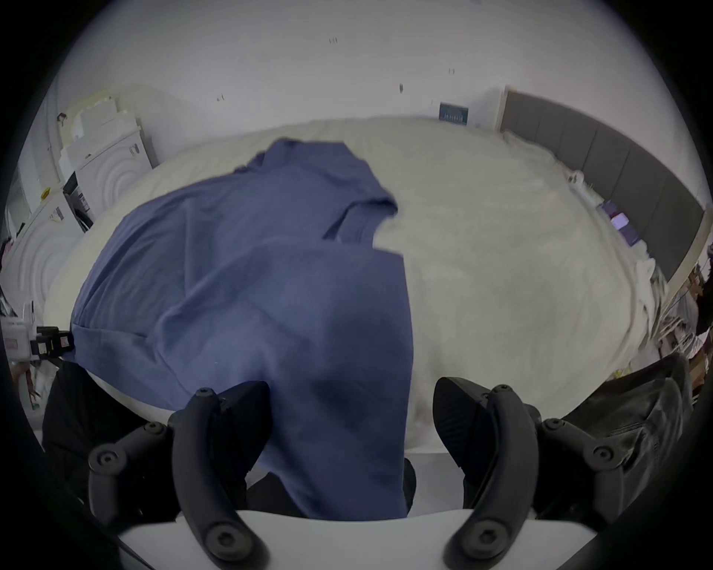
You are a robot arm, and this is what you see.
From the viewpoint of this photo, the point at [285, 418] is 0.132 meters away.
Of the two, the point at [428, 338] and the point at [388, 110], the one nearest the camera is the point at [428, 338].
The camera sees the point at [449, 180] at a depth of 0.303 meters.
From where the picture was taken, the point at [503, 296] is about 0.162 meters away.
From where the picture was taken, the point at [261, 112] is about 0.813 meters away.
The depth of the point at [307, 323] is 0.183 meters.
